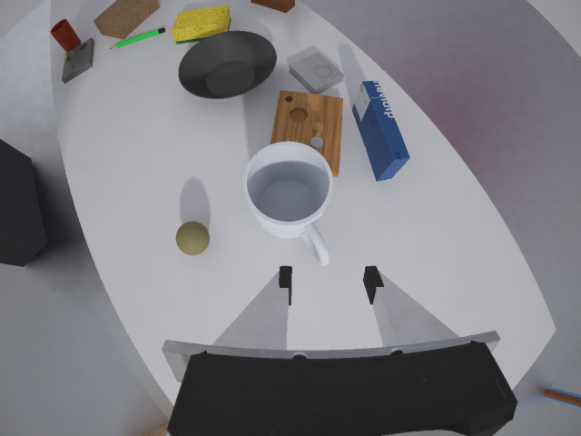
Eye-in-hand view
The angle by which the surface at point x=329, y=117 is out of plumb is 90 deg.
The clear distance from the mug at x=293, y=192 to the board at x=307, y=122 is 1 cm.
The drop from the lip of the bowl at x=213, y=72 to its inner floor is 4 cm.
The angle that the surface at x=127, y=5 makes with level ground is 1 deg.
